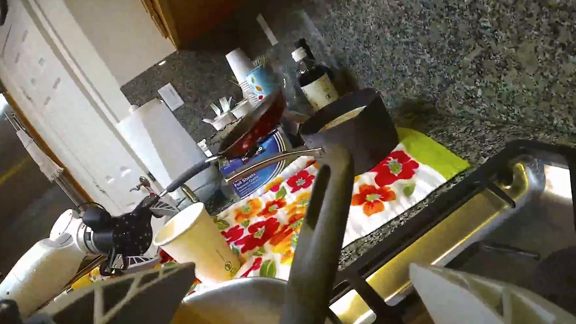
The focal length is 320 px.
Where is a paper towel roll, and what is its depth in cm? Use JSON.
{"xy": [153, 132], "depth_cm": 81.8}
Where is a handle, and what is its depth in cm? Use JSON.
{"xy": [314, 268], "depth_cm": 11.0}
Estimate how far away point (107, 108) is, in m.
1.458
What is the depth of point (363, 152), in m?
0.482
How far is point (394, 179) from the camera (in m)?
0.431
